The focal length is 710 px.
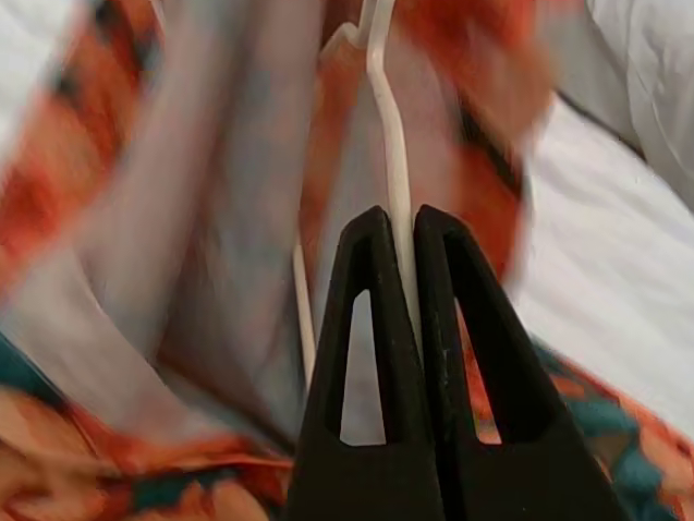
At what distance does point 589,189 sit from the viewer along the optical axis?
0.616 meters

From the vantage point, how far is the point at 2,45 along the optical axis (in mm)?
485

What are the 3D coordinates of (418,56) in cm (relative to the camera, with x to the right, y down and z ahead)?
(1.9, -5.5, 19.2)

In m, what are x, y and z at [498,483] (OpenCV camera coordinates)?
(0.017, 0.024, 0.077)

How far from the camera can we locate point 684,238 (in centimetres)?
62.1

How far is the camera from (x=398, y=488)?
0.079 m

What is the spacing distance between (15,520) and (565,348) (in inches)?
13.58

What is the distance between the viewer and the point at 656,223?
24.32 inches

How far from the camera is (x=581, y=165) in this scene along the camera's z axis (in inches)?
25.26

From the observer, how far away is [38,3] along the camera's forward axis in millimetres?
538

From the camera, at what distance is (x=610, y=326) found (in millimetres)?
499

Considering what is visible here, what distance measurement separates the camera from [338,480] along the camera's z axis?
80 mm

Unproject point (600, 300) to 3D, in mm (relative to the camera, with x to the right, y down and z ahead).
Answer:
(185, 29, 517)
